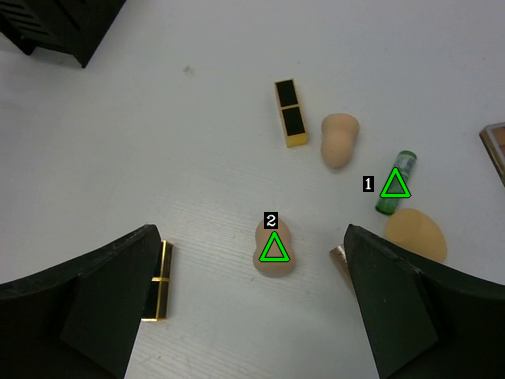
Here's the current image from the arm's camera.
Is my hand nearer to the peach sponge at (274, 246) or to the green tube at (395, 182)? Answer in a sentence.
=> Of the green tube at (395, 182) and the peach sponge at (274, 246), the fingertips are closer to the peach sponge.
